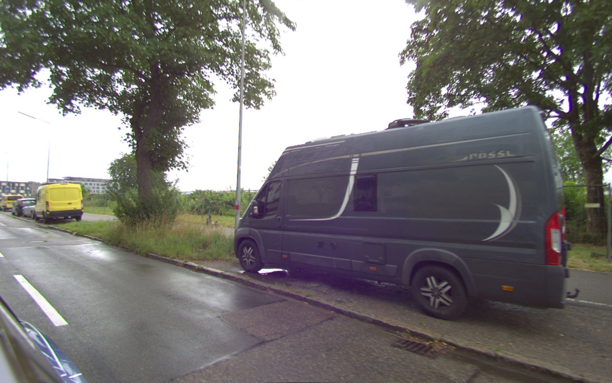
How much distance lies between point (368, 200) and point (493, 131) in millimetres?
1922

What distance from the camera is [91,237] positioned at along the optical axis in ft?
40.7

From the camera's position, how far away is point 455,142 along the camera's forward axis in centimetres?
422

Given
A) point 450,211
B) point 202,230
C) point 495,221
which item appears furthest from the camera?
point 202,230

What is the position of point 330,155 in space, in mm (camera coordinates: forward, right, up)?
(5597, 504, 591)

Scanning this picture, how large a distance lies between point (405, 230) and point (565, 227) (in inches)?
70.0

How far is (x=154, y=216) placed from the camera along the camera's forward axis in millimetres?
11524

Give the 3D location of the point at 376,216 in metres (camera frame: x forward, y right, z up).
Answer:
(4.83, 1.15, -0.38)

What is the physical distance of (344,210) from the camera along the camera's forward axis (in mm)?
5222

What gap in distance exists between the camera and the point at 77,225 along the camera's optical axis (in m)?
16.4

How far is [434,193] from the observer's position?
4318 mm

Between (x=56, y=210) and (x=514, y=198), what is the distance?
24.5 meters

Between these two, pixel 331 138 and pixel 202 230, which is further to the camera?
pixel 202 230

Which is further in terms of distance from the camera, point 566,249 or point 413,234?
point 413,234

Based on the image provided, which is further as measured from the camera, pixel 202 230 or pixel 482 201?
pixel 202 230

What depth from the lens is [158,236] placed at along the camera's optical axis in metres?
10.8

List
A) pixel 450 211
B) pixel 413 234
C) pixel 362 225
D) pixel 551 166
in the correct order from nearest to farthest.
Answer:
1. pixel 551 166
2. pixel 450 211
3. pixel 413 234
4. pixel 362 225

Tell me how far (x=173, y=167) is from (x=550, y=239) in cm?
1328

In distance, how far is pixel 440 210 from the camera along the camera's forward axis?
14.0 feet

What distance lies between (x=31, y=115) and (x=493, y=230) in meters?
37.2

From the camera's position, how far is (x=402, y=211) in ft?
15.1

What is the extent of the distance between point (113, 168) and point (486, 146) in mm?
74610

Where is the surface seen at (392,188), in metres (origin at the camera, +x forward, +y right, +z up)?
(4.70, 1.35, 0.02)
